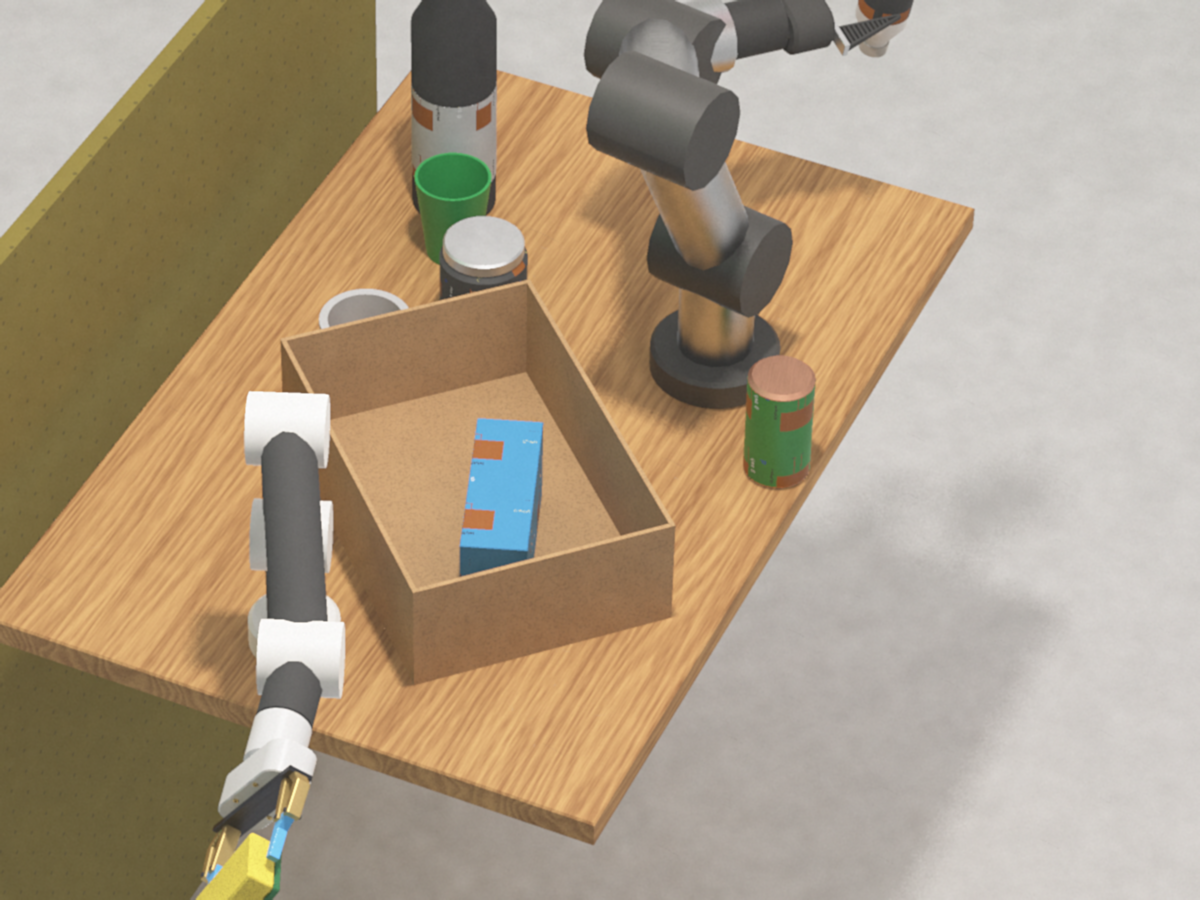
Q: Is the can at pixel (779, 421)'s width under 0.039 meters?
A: Nope.
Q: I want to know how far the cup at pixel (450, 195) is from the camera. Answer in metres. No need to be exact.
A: 4.8 meters.
